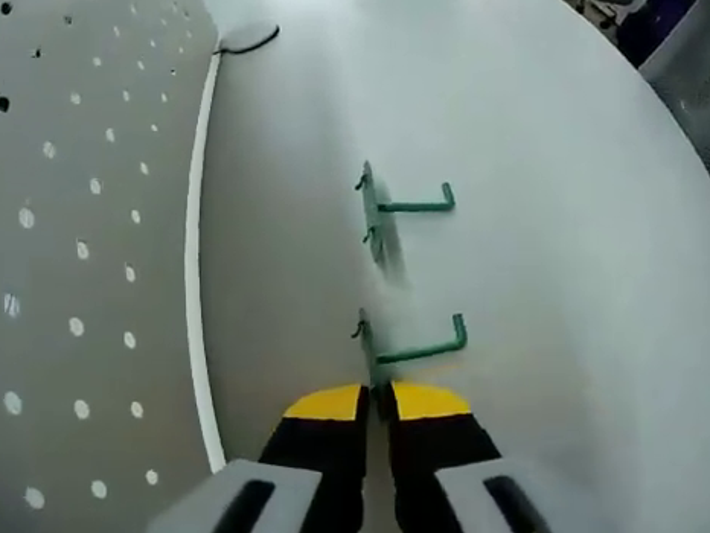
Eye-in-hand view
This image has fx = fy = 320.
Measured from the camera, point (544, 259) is 13 cm away.
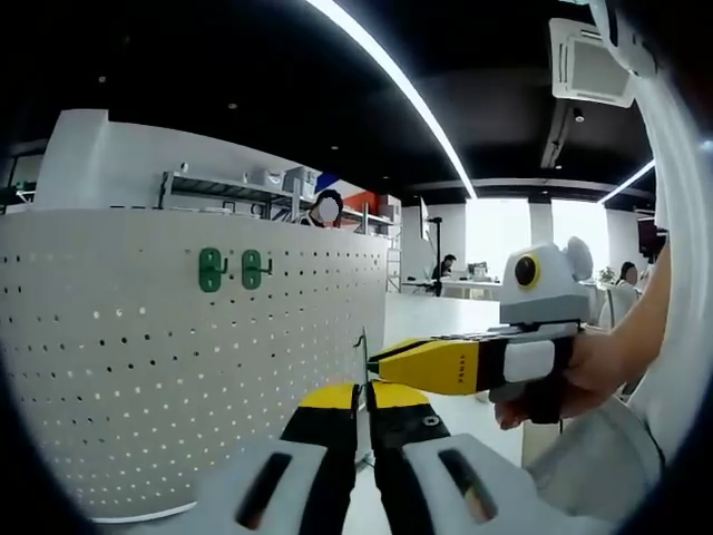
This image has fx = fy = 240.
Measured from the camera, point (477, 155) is 339 cm away.
